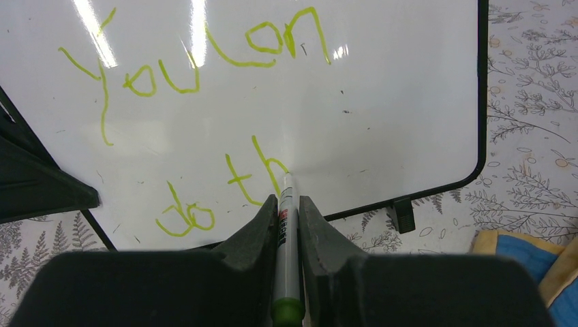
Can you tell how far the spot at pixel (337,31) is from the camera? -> Roughly 17.1 cm.
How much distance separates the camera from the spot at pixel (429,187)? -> Roughly 22.5 cm.
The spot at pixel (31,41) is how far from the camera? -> Roughly 16.7 cm.
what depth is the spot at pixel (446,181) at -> Roughly 22.4 cm.
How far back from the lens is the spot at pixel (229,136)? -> Roughly 19.8 cm.
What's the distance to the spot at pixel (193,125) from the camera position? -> Roughly 19.4 cm.
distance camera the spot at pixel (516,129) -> Roughly 27.2 cm.
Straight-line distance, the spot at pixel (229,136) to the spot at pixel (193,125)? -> Roughly 2.4 cm.
